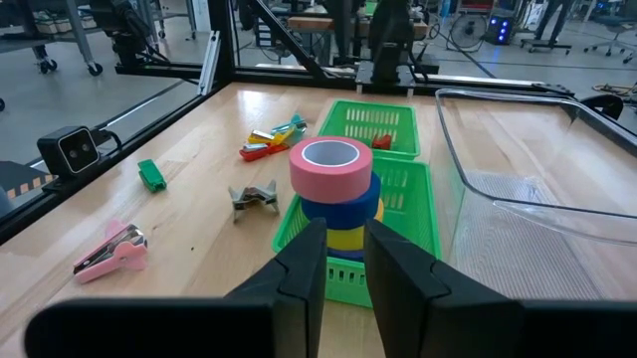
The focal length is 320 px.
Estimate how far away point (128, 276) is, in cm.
26.0
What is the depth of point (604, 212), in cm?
33.3
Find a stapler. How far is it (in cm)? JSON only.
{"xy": [120, 253], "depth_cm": 25.7}
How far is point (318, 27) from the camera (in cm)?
181.1
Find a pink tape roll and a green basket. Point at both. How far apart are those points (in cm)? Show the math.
Pink tape roll: at (330, 159), depth ≈ 24.0 cm
Green basket: at (405, 192), depth ≈ 33.2 cm
Gap in the image plane ≈ 8.5 cm
Depth gap = 33.2 - 24.0 = 9.2 cm
Distance = √(gap in the image plane² + depth gap²) = √(8.5² + 9.2²) = 12.5 cm
